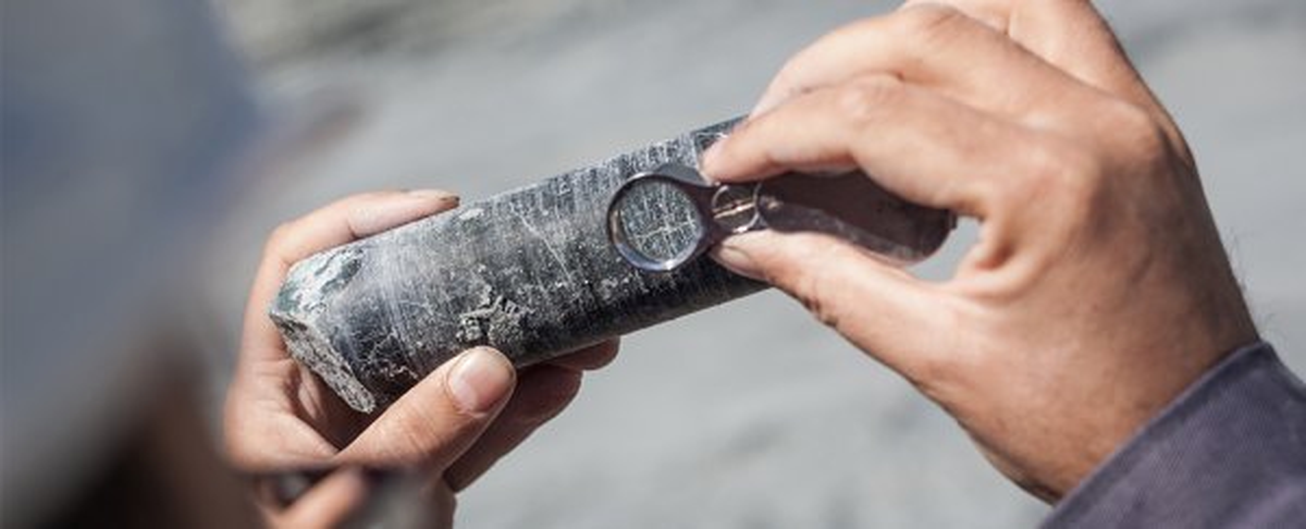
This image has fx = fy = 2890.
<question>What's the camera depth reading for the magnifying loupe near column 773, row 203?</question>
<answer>The magnifying loupe near column 773, row 203 lies at roughly 658 mm from the camera.</answer>
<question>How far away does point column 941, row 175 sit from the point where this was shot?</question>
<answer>The range from the camera to point column 941, row 175 is 602 mm.</answer>
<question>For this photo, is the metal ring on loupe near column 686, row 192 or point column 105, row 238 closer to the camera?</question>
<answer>Of the metal ring on loupe near column 686, row 192 and point column 105, row 238, the shallower in depth is point column 105, row 238.</answer>
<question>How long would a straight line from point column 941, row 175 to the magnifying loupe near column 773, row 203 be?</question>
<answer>The actual distance between point column 941, row 175 and the magnifying loupe near column 773, row 203 is close to 65 mm.</answer>
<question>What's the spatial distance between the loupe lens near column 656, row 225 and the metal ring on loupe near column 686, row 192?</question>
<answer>From the loupe lens near column 656, row 225 to the metal ring on loupe near column 686, row 192 it is 25 mm.</answer>
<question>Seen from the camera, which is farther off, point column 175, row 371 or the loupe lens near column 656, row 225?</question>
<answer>In terms of distance to the camera, between point column 175, row 371 and the loupe lens near column 656, row 225 the larger belongs to the loupe lens near column 656, row 225.</answer>
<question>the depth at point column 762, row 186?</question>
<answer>The camera's distance to point column 762, row 186 comes out to 657 mm.</answer>
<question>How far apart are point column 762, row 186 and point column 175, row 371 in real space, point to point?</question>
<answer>Measured in 3D, the distance from point column 762, row 186 to point column 175, row 371 is 190 mm.</answer>
